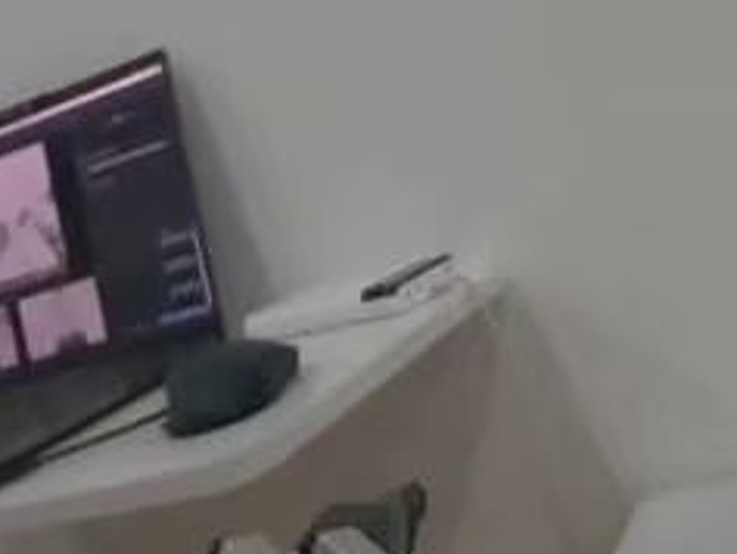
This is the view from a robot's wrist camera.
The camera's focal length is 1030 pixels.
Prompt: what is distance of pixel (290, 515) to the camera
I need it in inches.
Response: 39.0

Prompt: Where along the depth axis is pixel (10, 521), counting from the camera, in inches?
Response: 24.7

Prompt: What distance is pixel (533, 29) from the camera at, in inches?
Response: 30.1

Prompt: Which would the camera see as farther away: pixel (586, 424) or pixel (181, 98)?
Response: pixel (181, 98)

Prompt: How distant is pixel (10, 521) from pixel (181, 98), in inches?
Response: 16.9

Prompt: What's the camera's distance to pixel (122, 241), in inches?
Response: 38.2

